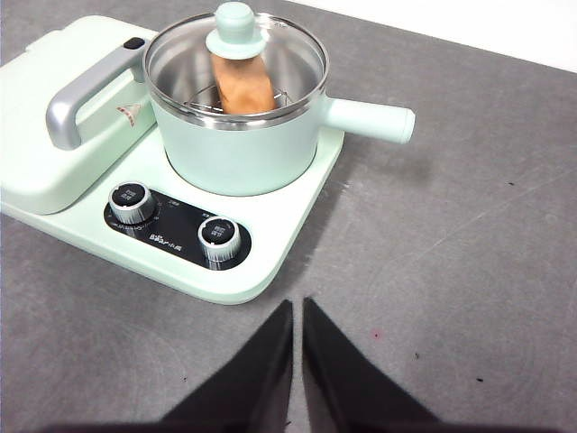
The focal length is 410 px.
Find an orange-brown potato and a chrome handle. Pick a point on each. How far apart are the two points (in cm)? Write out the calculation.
Orange-brown potato: pixel (241, 83), depth ≈ 34.6 cm
Chrome handle: pixel (87, 95), depth ≈ 34.4 cm
Difference across the image ≈ 13.0 cm
Depth difference = 34.6 - 34.4 = 0.2 cm
Total distance = sqrt(difference across the image^2 + depth difference^2) = sqrt(13.0^2 + 0.2^2) = 13.0 cm
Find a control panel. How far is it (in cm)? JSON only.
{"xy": [176, 231], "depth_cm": 34.5}
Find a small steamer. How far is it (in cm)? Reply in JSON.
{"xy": [235, 144], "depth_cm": 32.1}
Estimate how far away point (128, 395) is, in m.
0.318
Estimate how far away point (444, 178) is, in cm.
47.5
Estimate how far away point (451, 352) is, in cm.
35.1
